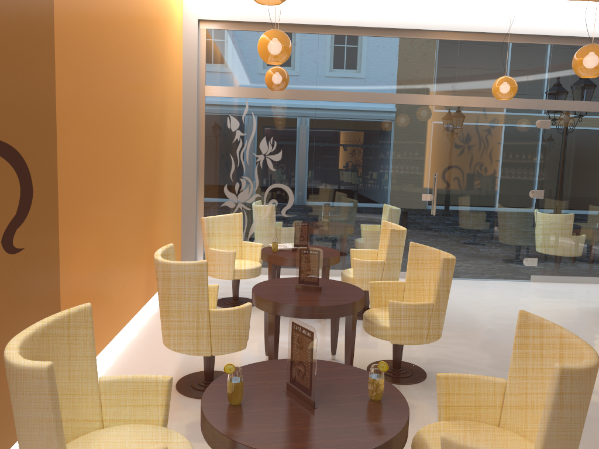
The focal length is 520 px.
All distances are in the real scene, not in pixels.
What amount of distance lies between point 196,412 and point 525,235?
585 centimetres

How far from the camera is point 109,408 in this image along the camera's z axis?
233 cm

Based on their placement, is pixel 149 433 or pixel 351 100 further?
pixel 351 100

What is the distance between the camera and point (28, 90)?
2.83 meters

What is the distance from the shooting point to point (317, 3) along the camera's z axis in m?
7.00

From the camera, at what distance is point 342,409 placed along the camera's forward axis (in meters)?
2.12

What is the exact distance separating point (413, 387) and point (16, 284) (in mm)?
2795

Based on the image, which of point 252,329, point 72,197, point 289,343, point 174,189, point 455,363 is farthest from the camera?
point 174,189

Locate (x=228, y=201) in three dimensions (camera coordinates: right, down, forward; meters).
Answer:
(-1.01, -0.32, 7.39)

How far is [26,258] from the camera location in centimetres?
287

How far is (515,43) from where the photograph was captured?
7.23 metres

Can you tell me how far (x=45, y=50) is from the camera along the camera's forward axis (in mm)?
3026

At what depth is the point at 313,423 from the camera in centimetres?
199

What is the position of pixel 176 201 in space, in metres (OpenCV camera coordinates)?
(-1.64, -0.30, 6.96)

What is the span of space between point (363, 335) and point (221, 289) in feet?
7.44

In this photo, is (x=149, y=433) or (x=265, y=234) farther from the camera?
(x=265, y=234)

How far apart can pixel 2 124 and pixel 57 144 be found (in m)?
0.63

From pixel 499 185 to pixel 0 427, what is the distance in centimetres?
674

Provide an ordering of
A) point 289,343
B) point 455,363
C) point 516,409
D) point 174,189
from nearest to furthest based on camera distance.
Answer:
1. point 289,343
2. point 516,409
3. point 455,363
4. point 174,189

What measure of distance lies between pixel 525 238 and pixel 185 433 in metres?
6.06

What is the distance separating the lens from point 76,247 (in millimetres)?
3570

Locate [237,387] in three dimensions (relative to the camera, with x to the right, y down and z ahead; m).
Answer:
(-0.25, 0.66, 2.10)

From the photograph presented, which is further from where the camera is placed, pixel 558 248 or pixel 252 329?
pixel 558 248
